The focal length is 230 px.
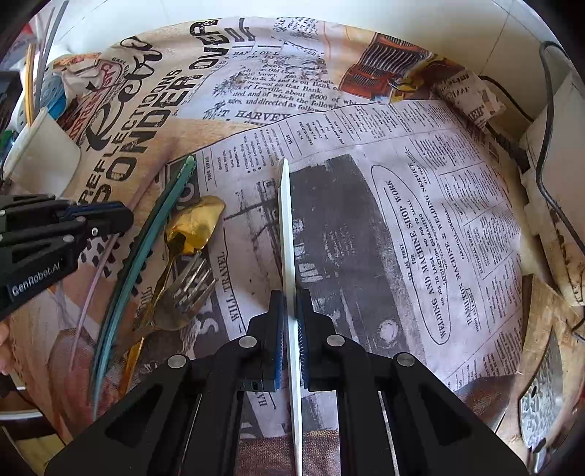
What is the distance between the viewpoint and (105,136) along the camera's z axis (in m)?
0.183

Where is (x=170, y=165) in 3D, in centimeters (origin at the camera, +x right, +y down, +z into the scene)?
(-9.4, -6.2, 15.9)

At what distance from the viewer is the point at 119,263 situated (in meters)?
0.136

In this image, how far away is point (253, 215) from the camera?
0.141m

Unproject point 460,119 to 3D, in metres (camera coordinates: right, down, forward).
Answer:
(0.202, -0.141, 0.173)

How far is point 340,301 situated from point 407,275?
4.7 cm

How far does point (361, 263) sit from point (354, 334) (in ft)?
0.139

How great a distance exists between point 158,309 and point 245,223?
78 millimetres

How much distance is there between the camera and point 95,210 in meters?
0.112

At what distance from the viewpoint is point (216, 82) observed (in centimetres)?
19.1

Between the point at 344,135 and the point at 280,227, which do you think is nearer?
the point at 280,227

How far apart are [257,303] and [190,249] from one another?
5.3 cm

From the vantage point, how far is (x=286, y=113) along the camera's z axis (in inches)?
6.66

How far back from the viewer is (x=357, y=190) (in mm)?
143

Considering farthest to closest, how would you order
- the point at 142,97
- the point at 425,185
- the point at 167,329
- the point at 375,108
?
the point at 142,97 → the point at 375,108 → the point at 425,185 → the point at 167,329

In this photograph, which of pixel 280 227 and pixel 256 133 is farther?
pixel 256 133

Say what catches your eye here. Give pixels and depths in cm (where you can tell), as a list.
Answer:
- wooden board (533, 329)
- white chopstick (287, 220): 13.4 cm

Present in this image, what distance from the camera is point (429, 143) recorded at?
0.526 ft
